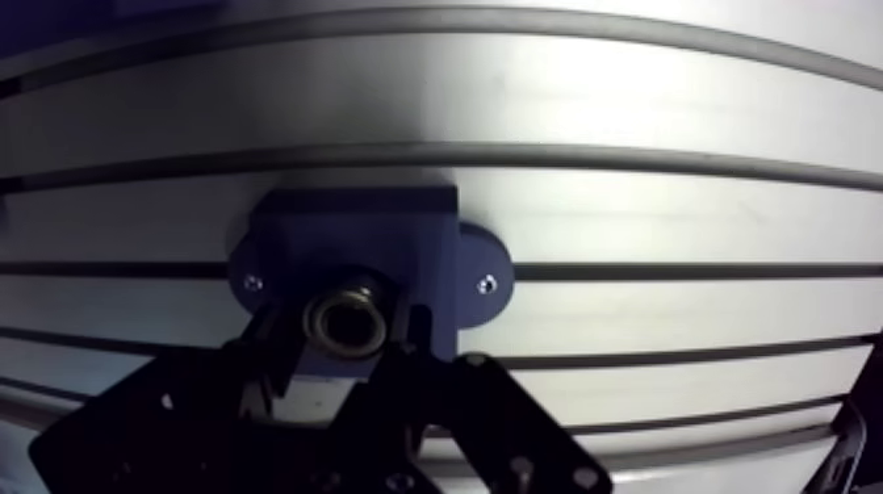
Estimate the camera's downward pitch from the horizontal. 62 degrees
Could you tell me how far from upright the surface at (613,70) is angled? 90 degrees
